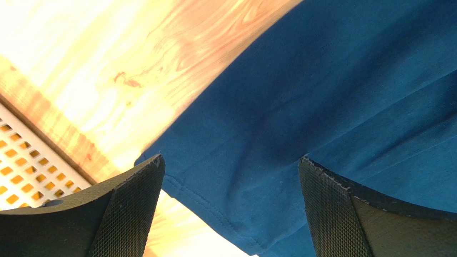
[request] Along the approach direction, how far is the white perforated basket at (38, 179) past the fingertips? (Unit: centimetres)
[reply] around 1.8 centimetres
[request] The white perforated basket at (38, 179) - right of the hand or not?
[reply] no
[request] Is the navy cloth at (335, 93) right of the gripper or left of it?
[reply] right
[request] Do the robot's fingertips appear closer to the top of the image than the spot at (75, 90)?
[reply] no
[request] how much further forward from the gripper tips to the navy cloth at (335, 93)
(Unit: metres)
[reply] around 0.023 metres
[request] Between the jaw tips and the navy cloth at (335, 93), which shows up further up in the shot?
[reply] the navy cloth at (335, 93)
